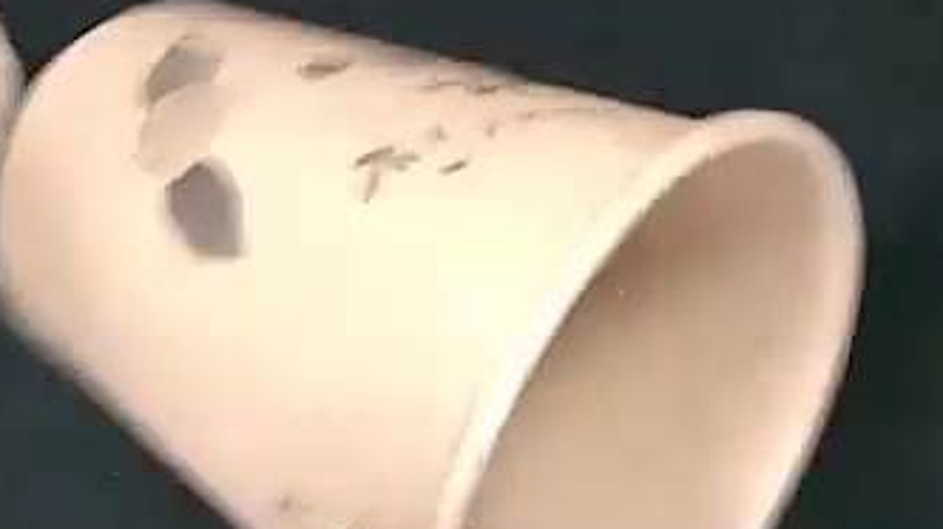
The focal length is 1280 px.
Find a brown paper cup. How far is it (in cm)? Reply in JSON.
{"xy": [430, 305], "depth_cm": 13.4}
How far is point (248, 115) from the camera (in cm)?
16.1
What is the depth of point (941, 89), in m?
0.196
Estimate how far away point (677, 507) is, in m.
0.193
